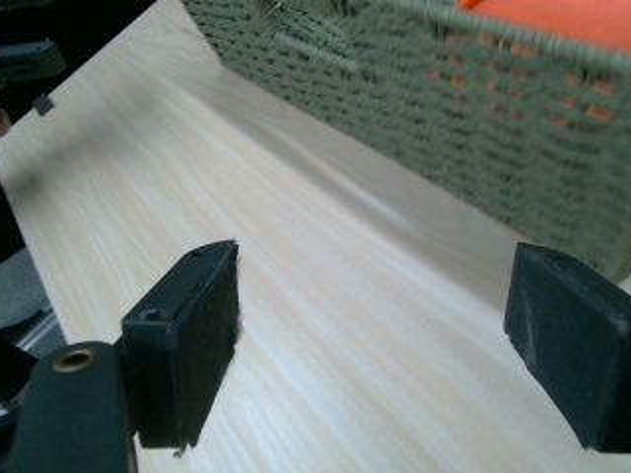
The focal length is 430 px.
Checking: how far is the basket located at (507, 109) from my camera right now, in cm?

16.0 centimeters

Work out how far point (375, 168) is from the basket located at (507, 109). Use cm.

12.9 centimeters

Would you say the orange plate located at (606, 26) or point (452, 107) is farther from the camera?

The orange plate located at (606, 26)

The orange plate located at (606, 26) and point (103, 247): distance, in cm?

38.6 centimeters

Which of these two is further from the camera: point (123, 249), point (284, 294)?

Point (123, 249)

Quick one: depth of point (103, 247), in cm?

36.0 centimeters

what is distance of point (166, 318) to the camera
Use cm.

6.9 centimeters

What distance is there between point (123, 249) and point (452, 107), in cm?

27.7 centimeters

